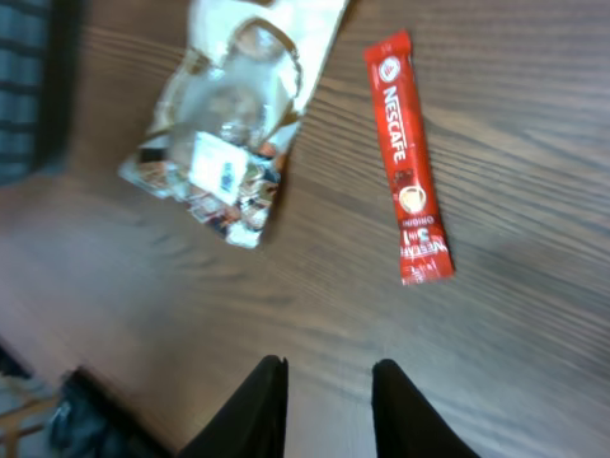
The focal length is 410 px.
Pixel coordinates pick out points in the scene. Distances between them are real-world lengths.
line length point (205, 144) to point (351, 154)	11.0 centimetres
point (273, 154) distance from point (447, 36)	13.7 centimetres
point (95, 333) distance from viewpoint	46.9 centimetres
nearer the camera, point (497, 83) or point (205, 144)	Point (497, 83)
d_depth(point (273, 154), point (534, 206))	7.2 centimetres
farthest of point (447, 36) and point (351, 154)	Point (351, 154)
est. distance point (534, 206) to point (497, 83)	7.5 centimetres
